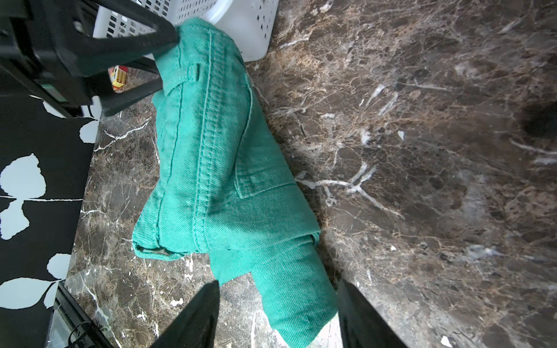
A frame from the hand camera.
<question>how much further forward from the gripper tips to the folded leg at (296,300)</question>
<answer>About 3.6 cm, forward only.</answer>
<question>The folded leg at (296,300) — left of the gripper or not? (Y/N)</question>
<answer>N</answer>
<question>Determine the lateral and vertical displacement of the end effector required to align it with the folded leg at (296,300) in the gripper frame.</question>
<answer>The gripper should go 1.5 cm right and 6.4 cm down.</answer>
